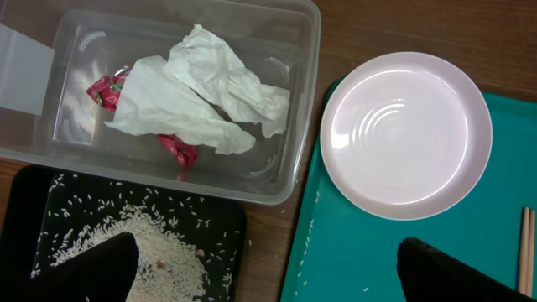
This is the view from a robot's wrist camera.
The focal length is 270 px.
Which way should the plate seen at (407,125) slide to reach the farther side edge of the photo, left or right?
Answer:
left
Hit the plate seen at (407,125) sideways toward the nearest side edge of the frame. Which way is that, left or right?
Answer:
right
